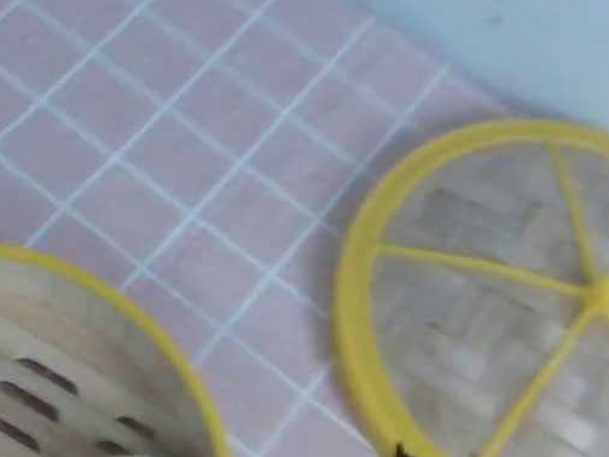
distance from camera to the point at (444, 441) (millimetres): 475
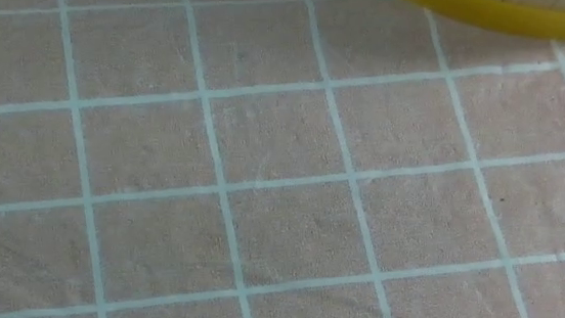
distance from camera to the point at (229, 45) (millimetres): 354
